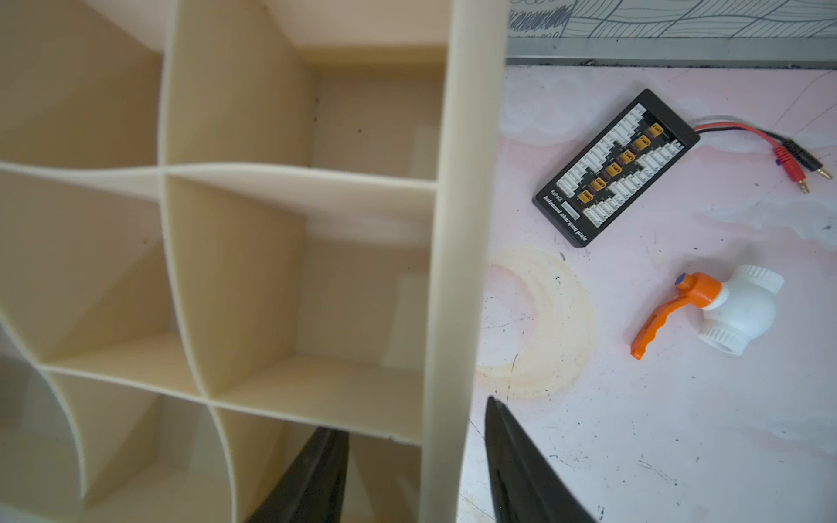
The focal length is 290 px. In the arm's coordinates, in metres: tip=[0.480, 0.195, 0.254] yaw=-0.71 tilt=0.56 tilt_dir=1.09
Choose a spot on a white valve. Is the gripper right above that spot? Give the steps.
White valve: pixel (733, 312)
Spot straight below the gripper: (445, 325)
Offset right in the image: about 0.249 m
Offset up in the image: about 0.022 m
Image right, in the arm's axes = (cos(yaw), sin(yaw)) = (cos(-0.71), sin(-0.71)) = (0.758, -0.652)
Image up, in the arm's axes = (-sin(yaw), cos(yaw)) = (0.652, 0.758)
Move = offset right * image right + offset up * image up = 0.249 * (0.758, -0.652) + 0.022 * (0.652, 0.758) = (0.203, -0.146) m
Target = tip + move = (0.480, 0.195) + (0.203, -0.146) = (0.683, 0.049) m
Distance to move = sqrt(0.203^2 + (-0.146)^2) = 0.250 m
Lined up (within 0.02 m)? 0.250 >= 0.02, so no
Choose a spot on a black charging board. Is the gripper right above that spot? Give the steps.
Black charging board: pixel (615, 166)
Spot straight below the gripper: (445, 325)
Offset right in the image: about 0.166 m
Offset up in the image: about 0.151 m
Image right, in the arm's axes = (cos(yaw), sin(yaw)) = (cos(-0.71), sin(-0.71)) = (0.758, -0.652)
Image up, in the arm's axes = (-sin(yaw), cos(yaw)) = (0.652, 0.758)
Move = offset right * image right + offset up * image up = 0.166 * (0.758, -0.652) + 0.151 * (0.652, 0.758) = (0.224, 0.006) m
Target = tip + move = (0.480, 0.195) + (0.224, 0.006) = (0.704, 0.201) m
Distance to move = sqrt(0.224^2 + 0.006^2) = 0.224 m
Lined up (within 0.02 m)? 0.224 >= 0.02, so no
